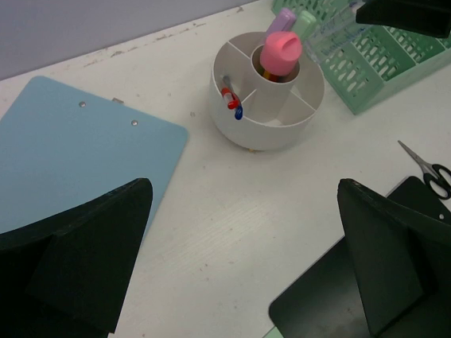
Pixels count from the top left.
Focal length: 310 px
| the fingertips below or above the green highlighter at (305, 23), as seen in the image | Below |
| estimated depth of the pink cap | 33 centimeters |
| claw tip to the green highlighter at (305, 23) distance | 31 centimeters |
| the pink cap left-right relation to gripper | Right |
